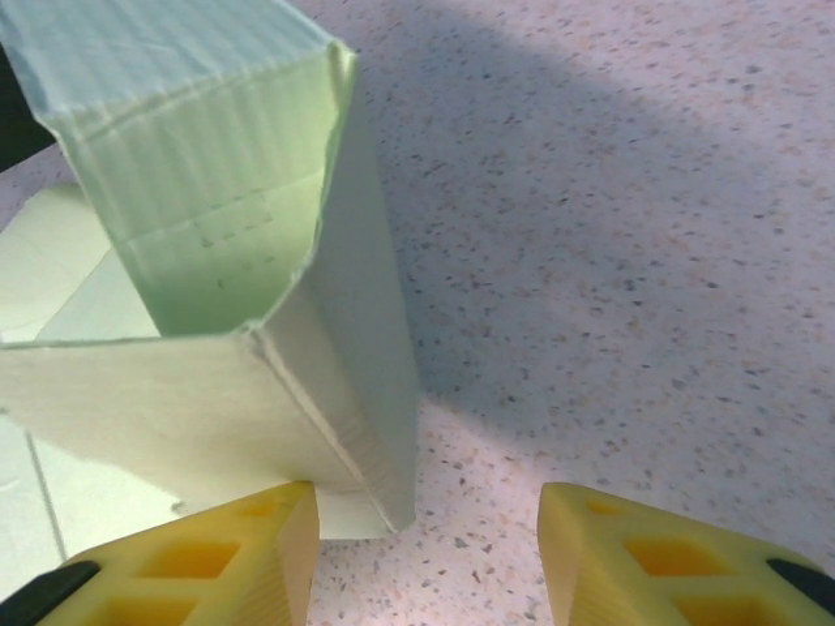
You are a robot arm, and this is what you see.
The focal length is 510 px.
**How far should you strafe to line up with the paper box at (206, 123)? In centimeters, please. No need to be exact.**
3 centimeters left

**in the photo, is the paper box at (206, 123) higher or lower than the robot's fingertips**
higher

